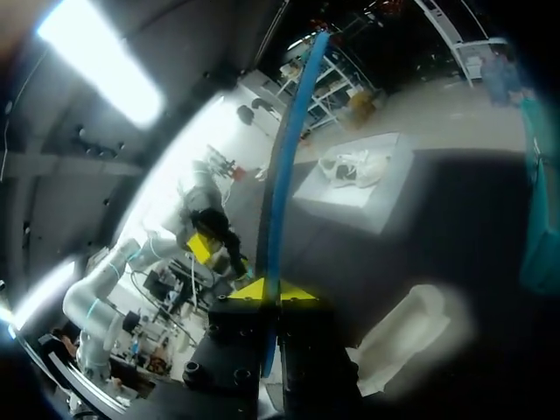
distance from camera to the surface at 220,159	60.9 inches
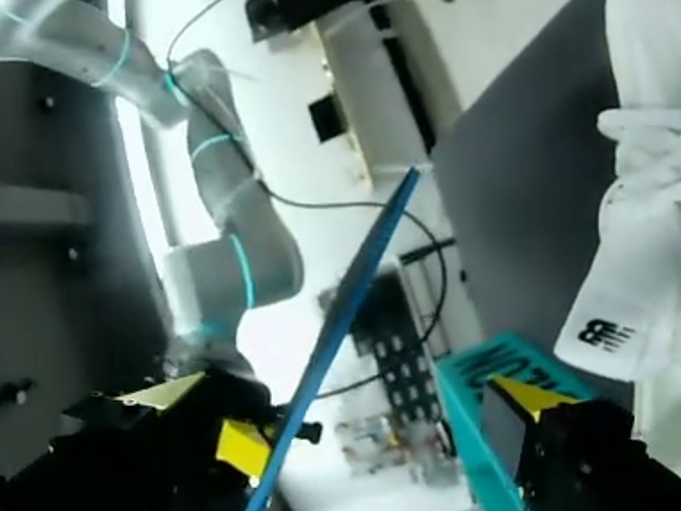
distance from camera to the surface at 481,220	24.3 inches
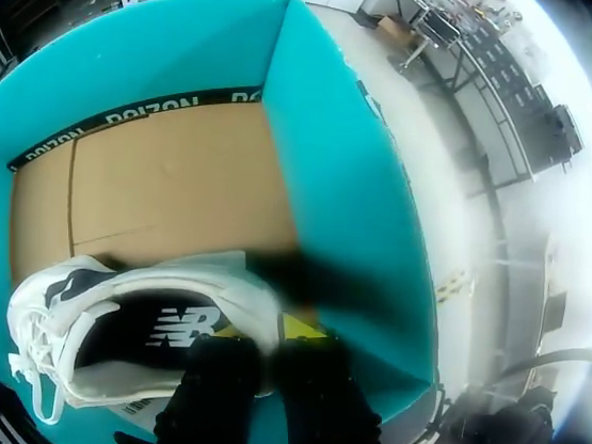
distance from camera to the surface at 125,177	7.2 inches
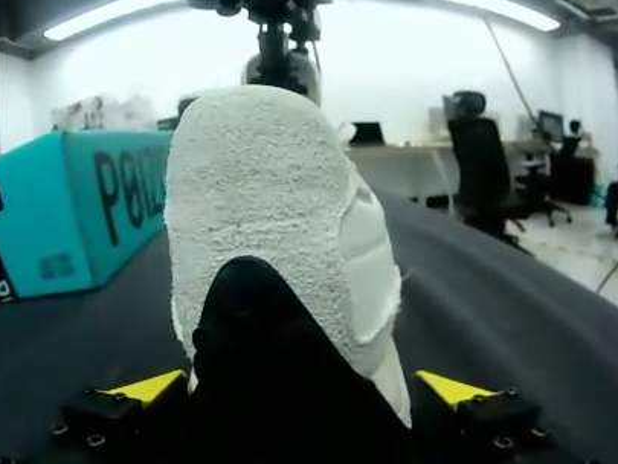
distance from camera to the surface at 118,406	2.4 inches
